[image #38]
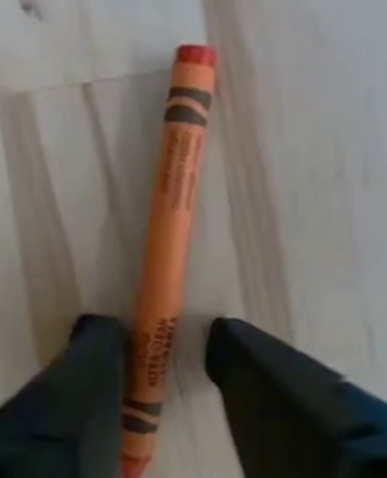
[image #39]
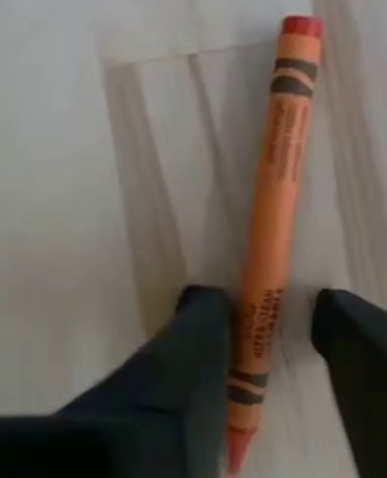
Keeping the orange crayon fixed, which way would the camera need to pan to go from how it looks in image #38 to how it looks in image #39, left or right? left
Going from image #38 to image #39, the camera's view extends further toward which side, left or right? left
